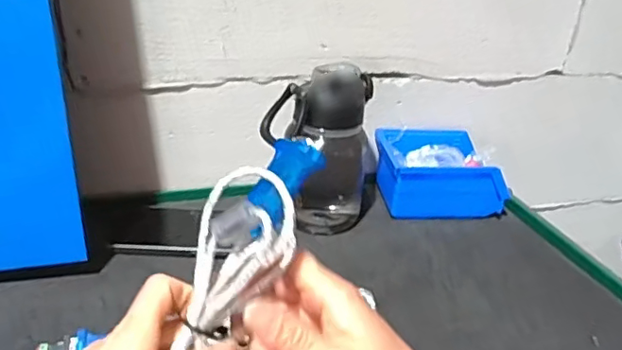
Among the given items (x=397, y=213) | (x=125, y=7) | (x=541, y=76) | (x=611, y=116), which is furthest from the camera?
(x=611, y=116)

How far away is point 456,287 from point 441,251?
61 mm

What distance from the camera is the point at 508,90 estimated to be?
2.404 feet

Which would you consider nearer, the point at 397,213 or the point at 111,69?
the point at 111,69

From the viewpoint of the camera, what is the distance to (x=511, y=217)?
2.170 ft

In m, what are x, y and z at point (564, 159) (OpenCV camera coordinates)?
(0.377, -0.023, 0.832)

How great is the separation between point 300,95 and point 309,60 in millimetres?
86

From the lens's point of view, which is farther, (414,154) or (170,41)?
(414,154)

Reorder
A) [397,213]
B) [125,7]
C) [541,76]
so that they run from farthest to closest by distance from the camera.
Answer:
[541,76] > [397,213] > [125,7]

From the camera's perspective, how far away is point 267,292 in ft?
1.087

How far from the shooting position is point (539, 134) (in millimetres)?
783

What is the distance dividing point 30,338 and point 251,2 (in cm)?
37.2

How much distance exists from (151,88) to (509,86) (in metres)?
0.449

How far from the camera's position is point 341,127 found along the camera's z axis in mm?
572

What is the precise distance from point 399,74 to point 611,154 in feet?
1.340

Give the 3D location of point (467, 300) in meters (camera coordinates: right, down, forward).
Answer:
(0.145, 0.116, 0.519)

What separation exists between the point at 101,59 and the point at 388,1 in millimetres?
314

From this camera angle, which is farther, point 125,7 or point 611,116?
point 611,116

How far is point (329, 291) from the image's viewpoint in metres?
0.307

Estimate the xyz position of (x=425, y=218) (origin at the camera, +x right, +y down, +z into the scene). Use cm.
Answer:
(12.9, 4.8, 62.9)

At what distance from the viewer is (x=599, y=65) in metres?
0.761

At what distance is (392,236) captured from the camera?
0.606m

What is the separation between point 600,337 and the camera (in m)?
0.484
